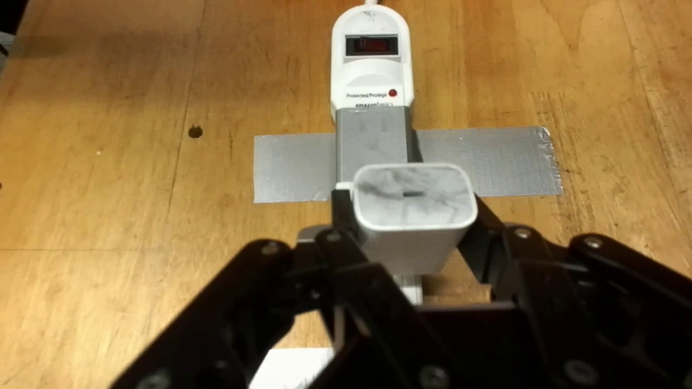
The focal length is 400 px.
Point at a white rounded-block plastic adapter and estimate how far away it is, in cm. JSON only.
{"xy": [414, 199], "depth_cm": 14.2}
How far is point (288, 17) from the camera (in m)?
0.296
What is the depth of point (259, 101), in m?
0.271
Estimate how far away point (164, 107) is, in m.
0.273
